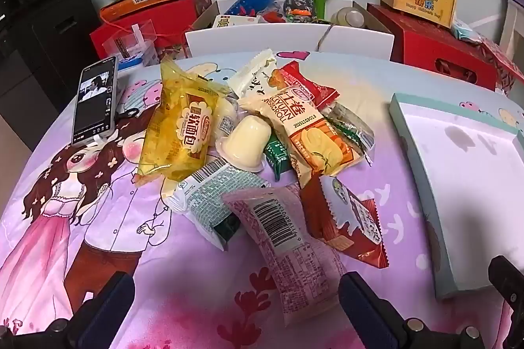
Query: If the camera wanted to lean toward the big yellow bread bag at (177, 130), which way would it lean, left or right?
Result: Left.
Query: Turn the image a quarter turn counterclockwise. Which of the dark red crinkle-edged biscuit packet at (346, 217) or the small cream jelly cup at (248, 142) would then be further right?
Result: The dark red crinkle-edged biscuit packet.
Query: If an object at the centre and the big yellow bread bag at (177, 130) were listed from left to right, would the big yellow bread bag at (177, 130) be listed after or before the centre object?
Result: Before.
Query: To stop the pale green-printed packet at (212, 193) from being pushed sideways into the dark red crinkle-edged biscuit packet at (346, 217), which side of the pale green-printed packet at (212, 193) should a stopper go on, left or right, as the camera sees it?
Result: Right.
